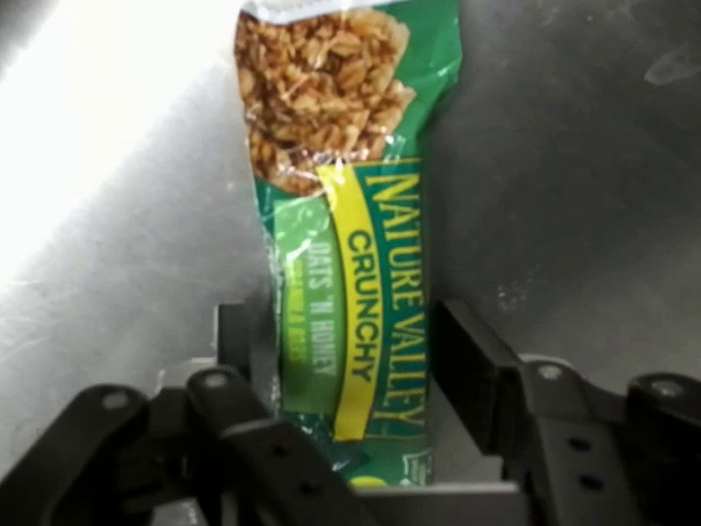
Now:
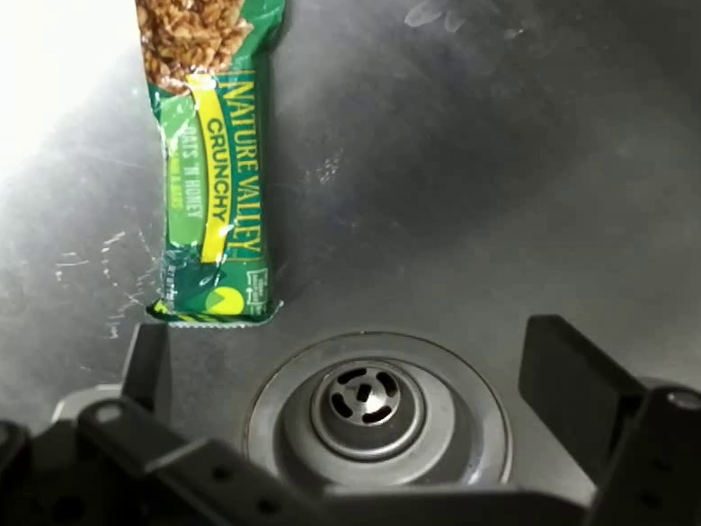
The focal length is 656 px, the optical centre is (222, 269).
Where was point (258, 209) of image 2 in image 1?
[422, 363]
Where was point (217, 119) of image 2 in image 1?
[362, 230]
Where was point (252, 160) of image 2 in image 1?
[416, 291]
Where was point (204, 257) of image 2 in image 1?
[338, 433]
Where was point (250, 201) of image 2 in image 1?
[410, 352]
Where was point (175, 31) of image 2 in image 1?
[295, 101]
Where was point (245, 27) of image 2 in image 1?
[402, 93]
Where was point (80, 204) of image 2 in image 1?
[149, 341]
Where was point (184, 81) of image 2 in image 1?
[313, 175]
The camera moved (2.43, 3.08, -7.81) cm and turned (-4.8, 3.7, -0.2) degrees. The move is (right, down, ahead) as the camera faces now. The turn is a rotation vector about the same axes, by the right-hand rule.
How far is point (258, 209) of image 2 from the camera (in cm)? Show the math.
Same point in image 1: (422, 363)
Lens distortion: small
With the camera's turn undone = (422, 363) rotated by (4.8, -3.7, 0.2) degrees = (375, 307)
Shift in x = 375 − 258 = 117 px
Pixels from centre = 375 − 222 = 153 px
Depth = (focal length × move right − pixels from centre × move ahead) ÷ shift = (656 × 2.43 − 153 × (-7.81)) ÷ 117 = (1594.08 − (-1194.93)) ÷ 117 = 2789.01 ÷ 117 = 23.8 cm
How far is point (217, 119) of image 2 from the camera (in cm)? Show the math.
Same point in image 1: (362, 230)
Lens distortion: small
With the camera's turn undone = (362, 230) rotated by (4.8, -3.7, 0.2) degrees = (319, 176)
Shift in x = 319 − 217 = 102 px
Pixels from centre = 319 − 222 = 97 px
Depth = (focal length × move right − pixels from centre × move ahead) ÷ shift = (656 × 2.43 − 97 × (-7.81)) ÷ 102 = (1594.08 − (-757.57)) ÷ 102 = 2351.65 ÷ 102 = 23.1 cm
